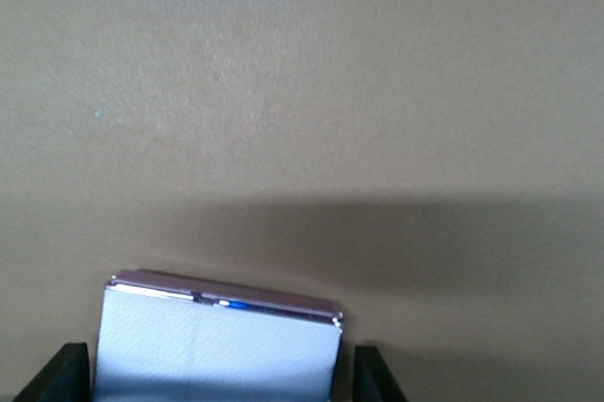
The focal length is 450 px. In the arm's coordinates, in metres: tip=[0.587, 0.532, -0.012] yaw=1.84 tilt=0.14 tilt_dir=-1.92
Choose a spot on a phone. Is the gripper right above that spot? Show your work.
Phone: at (212, 378)
Where the gripper would land: (226, 357)
Error right in the picture ≈ 0.000 m
Error up in the picture ≈ 0.005 m (measured in the arm's xy plane; from this camera angle, the point appears below the landing spot)
Picture right, in the arm's axes = (cos(yaw), sin(yaw)) = (cos(1.84), sin(1.84)) = (-0.266, 0.964)
Picture up, in the arm's axes = (-sin(yaw), cos(yaw)) = (-0.964, -0.266)
Move = error right × picture right + error up × picture up = 0.000 × (-0.266, 0.964) + 0.005 × (-0.964, -0.266) = (-0.005, -0.001) m
Target = tip + move = (0.587, 0.532) + (-0.005, -0.001) = (0.582, 0.531) m
Distance to move = √((-0.005)² + (-0.001)²) = 0.005 m
Lined up (within 0.02 m)? 0.005 < 0.02, so yes
